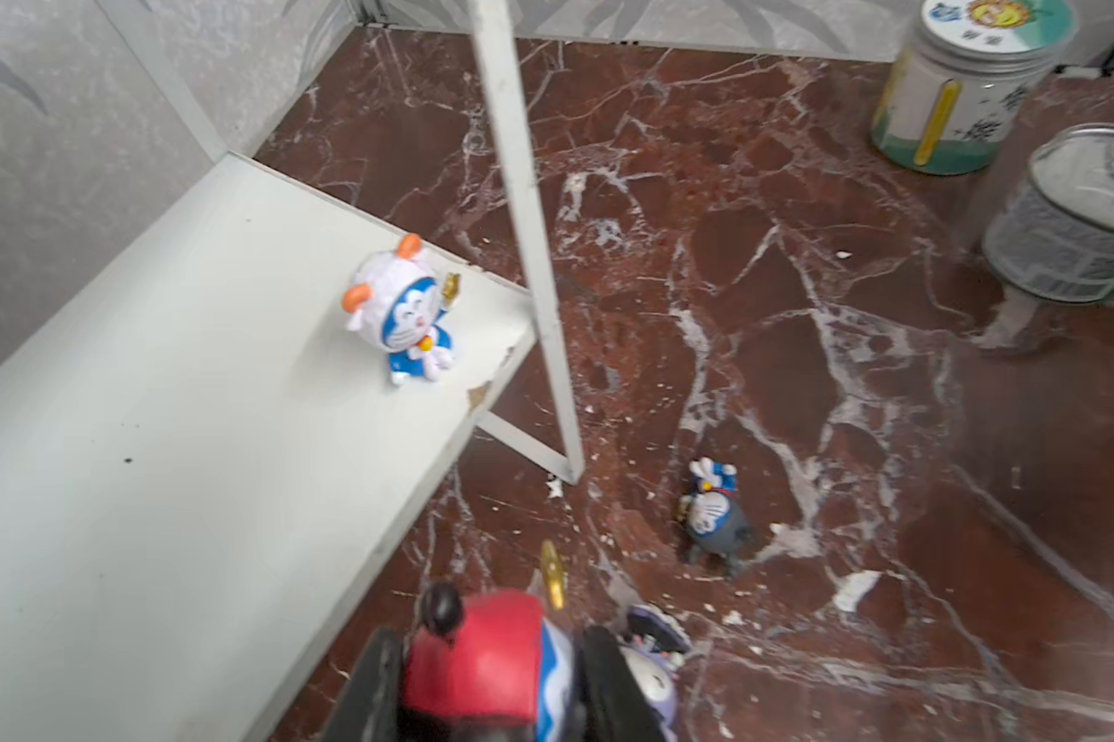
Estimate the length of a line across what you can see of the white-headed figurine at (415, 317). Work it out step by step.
True size ~ 4.7 cm
Opposite edges: (367, 258), (453, 363)
Size in pixels = sqrt((453 - 367)**2 + (363 - 258)**2) = 136 px
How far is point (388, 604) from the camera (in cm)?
32.8
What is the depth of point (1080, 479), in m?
0.293
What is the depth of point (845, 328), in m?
0.359
